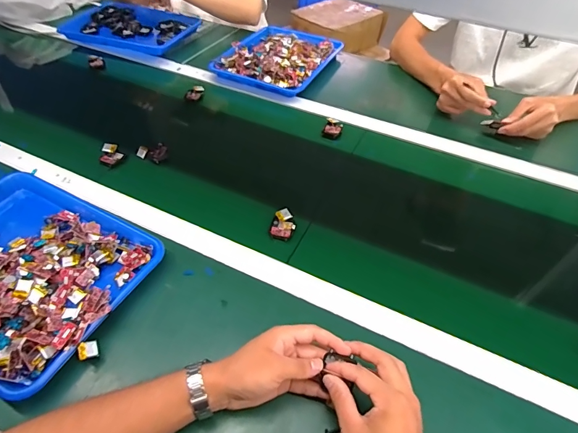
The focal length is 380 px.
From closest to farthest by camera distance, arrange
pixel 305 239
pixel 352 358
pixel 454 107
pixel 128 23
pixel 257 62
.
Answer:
1. pixel 352 358
2. pixel 305 239
3. pixel 454 107
4. pixel 257 62
5. pixel 128 23

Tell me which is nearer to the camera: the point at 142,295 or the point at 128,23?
the point at 142,295

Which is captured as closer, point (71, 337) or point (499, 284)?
point (71, 337)

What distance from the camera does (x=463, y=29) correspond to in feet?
3.19

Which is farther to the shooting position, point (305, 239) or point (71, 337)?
point (305, 239)

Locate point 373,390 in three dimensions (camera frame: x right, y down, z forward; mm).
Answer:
(80, 164, 359)

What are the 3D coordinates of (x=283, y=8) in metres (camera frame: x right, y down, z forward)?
(-0.040, -1.294, 2.342)

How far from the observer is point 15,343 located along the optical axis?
411 mm

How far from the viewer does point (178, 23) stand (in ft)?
3.35

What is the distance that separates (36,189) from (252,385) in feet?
1.68

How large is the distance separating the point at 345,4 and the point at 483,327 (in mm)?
2307

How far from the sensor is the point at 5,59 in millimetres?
1159

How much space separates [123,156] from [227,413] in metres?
0.49

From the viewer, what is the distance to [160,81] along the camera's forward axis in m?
1.00

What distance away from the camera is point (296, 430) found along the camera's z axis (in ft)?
1.34

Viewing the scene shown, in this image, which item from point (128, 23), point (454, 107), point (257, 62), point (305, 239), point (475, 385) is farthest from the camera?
point (128, 23)

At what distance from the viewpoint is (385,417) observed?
13.28 inches

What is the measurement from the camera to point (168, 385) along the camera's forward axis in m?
0.37

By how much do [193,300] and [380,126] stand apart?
521 mm

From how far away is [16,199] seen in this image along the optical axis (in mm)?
605

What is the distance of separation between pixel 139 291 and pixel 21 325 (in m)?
0.14

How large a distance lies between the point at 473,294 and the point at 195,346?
1.355 ft

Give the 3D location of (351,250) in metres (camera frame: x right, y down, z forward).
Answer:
(0.100, 0.055, 0.618)
